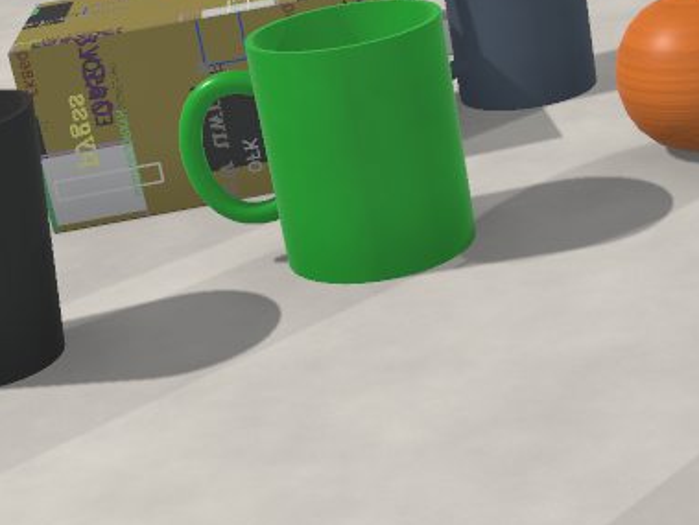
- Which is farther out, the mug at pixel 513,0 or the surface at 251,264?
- The mug at pixel 513,0.
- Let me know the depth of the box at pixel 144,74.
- 774 millimetres.
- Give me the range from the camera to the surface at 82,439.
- 578 millimetres.
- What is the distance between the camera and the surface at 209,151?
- 790 millimetres.
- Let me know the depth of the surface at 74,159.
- 787 millimetres.
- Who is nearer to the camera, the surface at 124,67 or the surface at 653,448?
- The surface at 653,448.
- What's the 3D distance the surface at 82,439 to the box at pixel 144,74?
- 249 millimetres.
